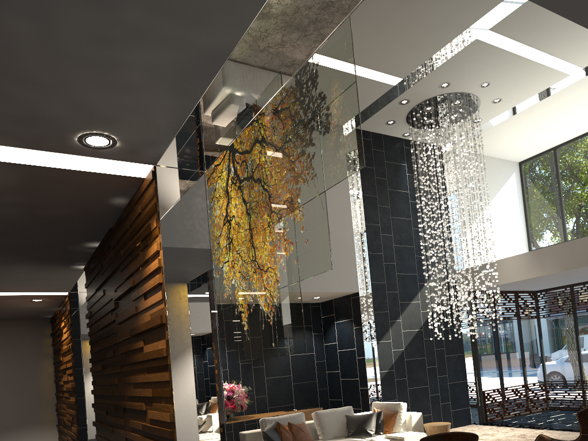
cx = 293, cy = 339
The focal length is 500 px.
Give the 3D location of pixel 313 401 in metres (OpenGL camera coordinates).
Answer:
(0.38, -1.23, -9.91)

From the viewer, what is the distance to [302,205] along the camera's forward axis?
3.81 meters

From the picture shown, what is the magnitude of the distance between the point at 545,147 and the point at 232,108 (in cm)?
1111

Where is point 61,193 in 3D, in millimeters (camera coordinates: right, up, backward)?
(-1492, 937, -3173)

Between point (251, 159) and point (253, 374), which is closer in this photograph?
point (251, 159)

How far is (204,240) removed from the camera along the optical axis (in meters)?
2.99

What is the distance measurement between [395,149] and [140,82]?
869cm

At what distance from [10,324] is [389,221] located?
7191 mm

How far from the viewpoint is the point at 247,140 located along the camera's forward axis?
4.56m

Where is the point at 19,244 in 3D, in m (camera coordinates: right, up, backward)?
(-2.33, 0.81, -4.21)

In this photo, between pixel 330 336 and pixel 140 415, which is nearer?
pixel 140 415

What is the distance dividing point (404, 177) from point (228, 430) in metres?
6.04

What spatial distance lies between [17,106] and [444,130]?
851cm

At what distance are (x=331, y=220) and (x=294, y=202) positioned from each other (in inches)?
203

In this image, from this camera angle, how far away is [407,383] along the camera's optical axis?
374 inches

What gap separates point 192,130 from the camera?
251cm

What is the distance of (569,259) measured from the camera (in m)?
8.67

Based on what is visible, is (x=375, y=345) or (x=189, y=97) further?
(x=375, y=345)

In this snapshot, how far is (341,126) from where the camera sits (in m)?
3.34

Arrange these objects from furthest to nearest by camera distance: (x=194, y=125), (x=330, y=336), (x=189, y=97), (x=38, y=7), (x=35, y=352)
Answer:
1. (x=330, y=336)
2. (x=35, y=352)
3. (x=194, y=125)
4. (x=189, y=97)
5. (x=38, y=7)

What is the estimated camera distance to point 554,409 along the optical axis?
1139 centimetres

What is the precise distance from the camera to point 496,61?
25.0 ft

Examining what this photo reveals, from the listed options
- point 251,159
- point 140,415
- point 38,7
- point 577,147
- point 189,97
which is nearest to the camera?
point 38,7
